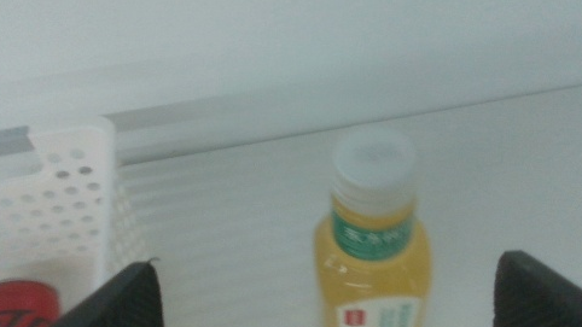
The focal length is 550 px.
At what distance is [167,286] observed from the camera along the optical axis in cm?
43.5

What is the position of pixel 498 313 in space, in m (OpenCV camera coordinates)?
(0.044, 0.032, 0.116)

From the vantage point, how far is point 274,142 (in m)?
0.521

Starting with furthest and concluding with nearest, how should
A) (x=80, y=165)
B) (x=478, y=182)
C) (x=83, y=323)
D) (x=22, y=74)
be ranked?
1. (x=478, y=182)
2. (x=22, y=74)
3. (x=80, y=165)
4. (x=83, y=323)

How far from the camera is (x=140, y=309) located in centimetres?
10.6

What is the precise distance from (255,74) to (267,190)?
4.05 inches

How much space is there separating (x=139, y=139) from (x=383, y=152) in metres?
0.322

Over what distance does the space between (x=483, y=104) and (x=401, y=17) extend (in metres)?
0.143

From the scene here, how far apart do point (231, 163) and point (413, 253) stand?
278mm

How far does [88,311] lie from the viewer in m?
0.095

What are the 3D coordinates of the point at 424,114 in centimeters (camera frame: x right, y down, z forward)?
(13.0, -4.8, 52.9)

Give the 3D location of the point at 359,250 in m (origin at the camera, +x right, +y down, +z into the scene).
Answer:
(0.032, 0.040, 0.252)

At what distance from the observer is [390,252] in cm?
25.0

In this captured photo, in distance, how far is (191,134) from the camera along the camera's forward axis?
0.507 metres

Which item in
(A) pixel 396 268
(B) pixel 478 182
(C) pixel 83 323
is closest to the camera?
(C) pixel 83 323

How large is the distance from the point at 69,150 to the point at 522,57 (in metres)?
0.393

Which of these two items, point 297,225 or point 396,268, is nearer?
point 396,268

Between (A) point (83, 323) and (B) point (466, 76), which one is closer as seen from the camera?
(A) point (83, 323)

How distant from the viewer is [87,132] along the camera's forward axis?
346 millimetres

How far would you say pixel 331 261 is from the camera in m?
0.270

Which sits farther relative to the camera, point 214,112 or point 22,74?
point 214,112

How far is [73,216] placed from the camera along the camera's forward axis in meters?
0.405

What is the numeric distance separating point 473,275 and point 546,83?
0.229m
